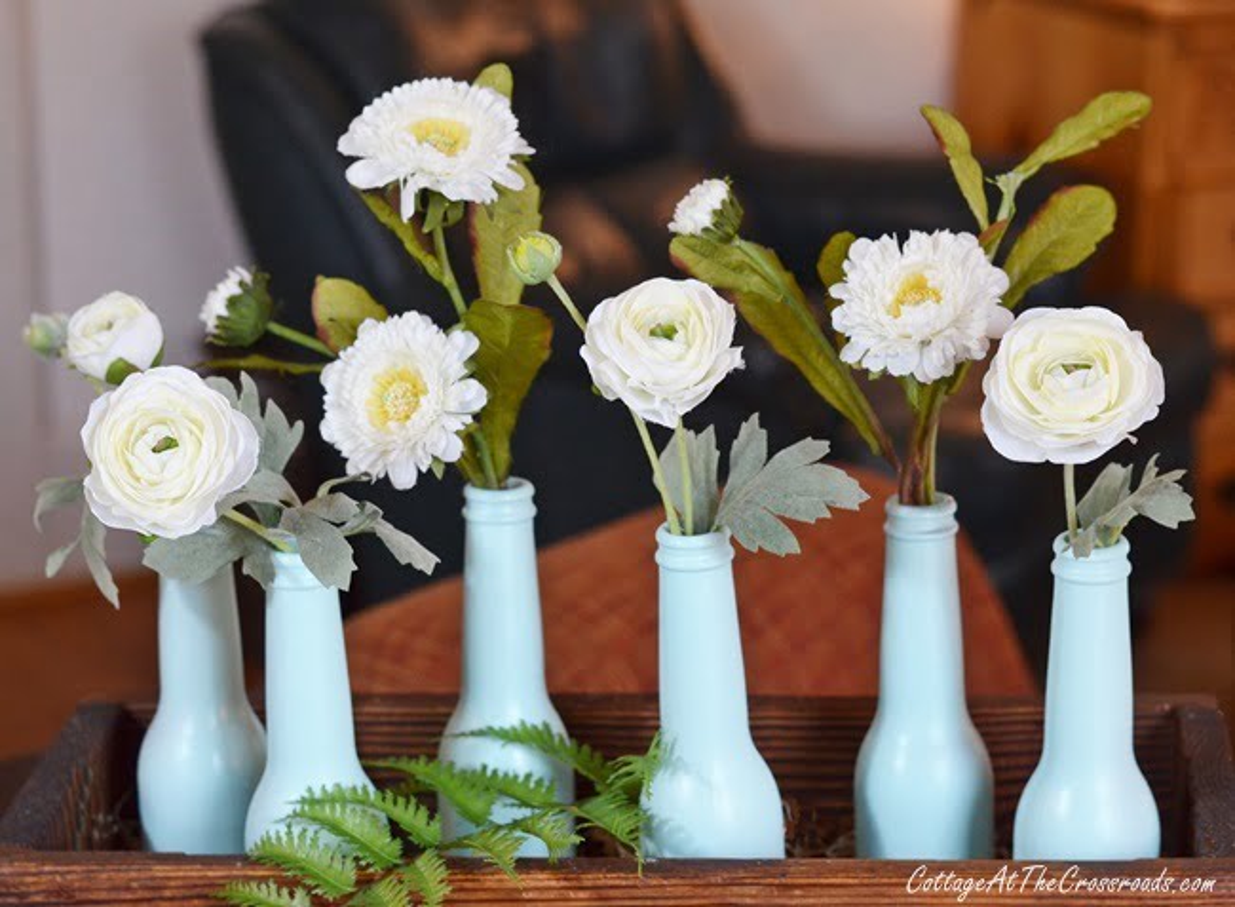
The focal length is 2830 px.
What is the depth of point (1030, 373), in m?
1.22
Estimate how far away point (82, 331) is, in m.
1.33
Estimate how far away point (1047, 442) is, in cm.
121.1
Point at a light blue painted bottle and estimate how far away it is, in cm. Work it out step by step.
Location: (502, 651)
Opposite edges: (498, 491), (521, 852)
Size in the image = √((521 − 498)² + (852 − 491)²) = 362 px
Real size ≈ 17.2 cm
Distance from the camera = focal length × real size ÷ size in the image = 2830 × 17.2 ÷ 362 = 134.5 cm
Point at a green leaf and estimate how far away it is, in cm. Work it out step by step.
Location: (779, 320)
Opposite edges: (702, 236), (886, 449)
Size in the image = √((886 − 702)² + (449 − 236)²) = 281 px
Real size ≈ 13.3 cm
Distance from the camera = focal length × real size ÷ size in the image = 2830 × 13.3 ÷ 281 = 133.9 cm
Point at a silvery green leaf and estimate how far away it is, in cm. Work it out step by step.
Location: (779, 491)
Opposite edges: (721, 501), (855, 482)
Size in the image = √((855 − 721)² + (501 − 482)²) = 135 px
Real size ≈ 6.1 cm
Distance from the camera = focal length × real size ÷ size in the image = 2830 × 6.1 ÷ 135 = 127.9 cm
